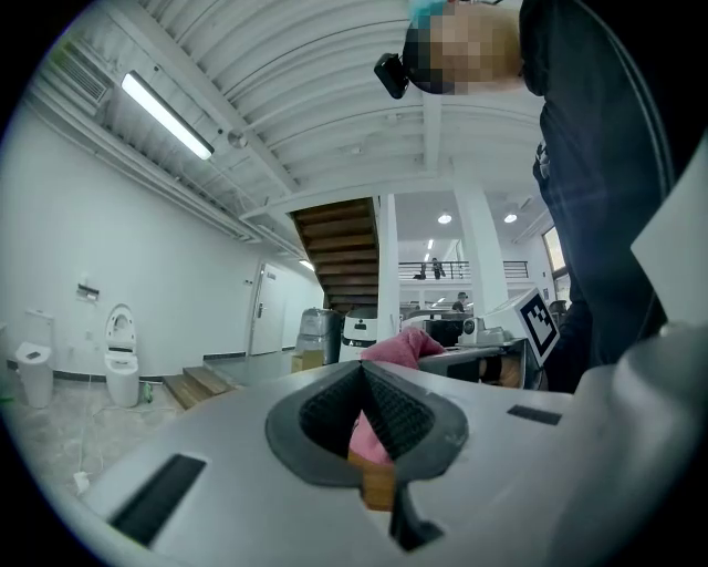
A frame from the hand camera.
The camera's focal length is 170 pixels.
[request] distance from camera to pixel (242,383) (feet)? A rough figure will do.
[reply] approx. 6 ft
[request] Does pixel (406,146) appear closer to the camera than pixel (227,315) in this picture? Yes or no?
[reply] yes
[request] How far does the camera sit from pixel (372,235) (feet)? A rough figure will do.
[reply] approx. 8 ft
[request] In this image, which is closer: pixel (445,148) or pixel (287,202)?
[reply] pixel (445,148)
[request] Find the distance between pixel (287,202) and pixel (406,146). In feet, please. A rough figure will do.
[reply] approx. 5 ft
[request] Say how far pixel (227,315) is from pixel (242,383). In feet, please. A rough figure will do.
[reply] approx. 5 ft
